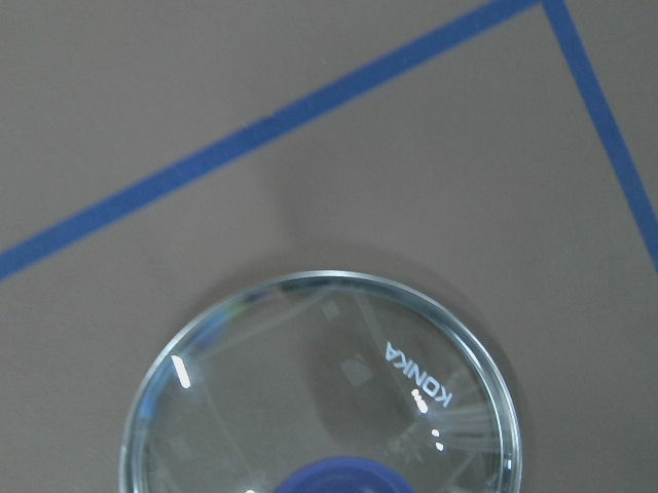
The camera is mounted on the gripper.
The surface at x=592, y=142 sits 0.215 m from the camera.
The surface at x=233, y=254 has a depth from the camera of 0.208 m.
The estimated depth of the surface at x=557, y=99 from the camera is 0.212 m.
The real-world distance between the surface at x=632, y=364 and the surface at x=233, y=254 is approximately 0.191 m.
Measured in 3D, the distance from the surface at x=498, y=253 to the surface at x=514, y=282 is 0.016 m.
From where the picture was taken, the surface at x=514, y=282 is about 0.217 m away.
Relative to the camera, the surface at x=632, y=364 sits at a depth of 0.222 m.
